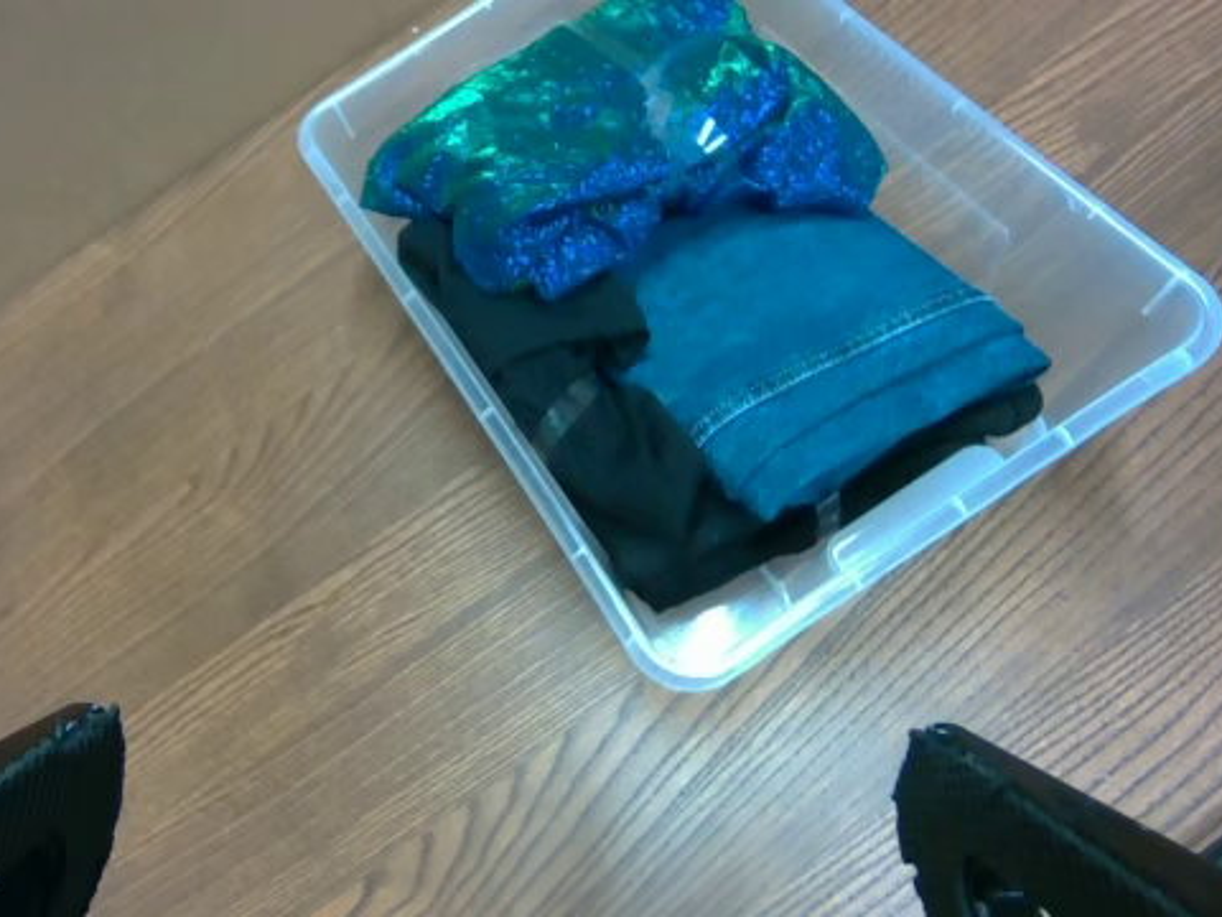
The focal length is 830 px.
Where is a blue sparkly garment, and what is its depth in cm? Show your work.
Location: (653, 115)
Edges: (375, 208), (820, 81)
Span in the image = sqrt((820 - 375)^2 + (208 - 81)^2) = 463 px
Actual span ≈ 24.2 cm
Distance from the camera = focal length * actual span / span in the image = 830 * 24.2 / 463 = 43.4 cm
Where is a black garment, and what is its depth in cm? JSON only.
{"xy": [681, 538], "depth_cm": 39.6}
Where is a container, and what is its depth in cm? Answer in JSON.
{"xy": [1121, 314], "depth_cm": 36.2}
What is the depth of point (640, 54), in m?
0.427
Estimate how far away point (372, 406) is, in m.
0.553
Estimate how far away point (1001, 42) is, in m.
0.551
